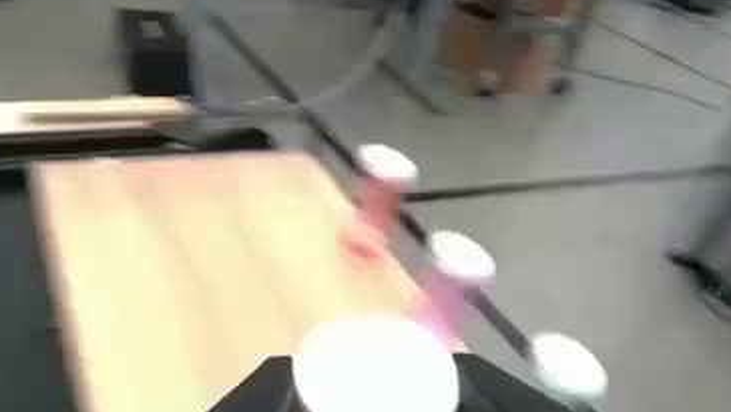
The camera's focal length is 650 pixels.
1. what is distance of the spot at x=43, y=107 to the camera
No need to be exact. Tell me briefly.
The spot at x=43, y=107 sits about 0.8 m away.
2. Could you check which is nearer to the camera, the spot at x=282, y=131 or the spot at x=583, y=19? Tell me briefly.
The spot at x=282, y=131 is nearer.
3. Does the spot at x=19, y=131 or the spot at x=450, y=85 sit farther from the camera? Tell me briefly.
The spot at x=450, y=85.
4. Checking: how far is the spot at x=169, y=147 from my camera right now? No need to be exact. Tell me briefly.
The spot at x=169, y=147 sits about 0.7 m away.
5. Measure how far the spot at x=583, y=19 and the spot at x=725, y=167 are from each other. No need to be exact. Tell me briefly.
Approximately 1.1 m.
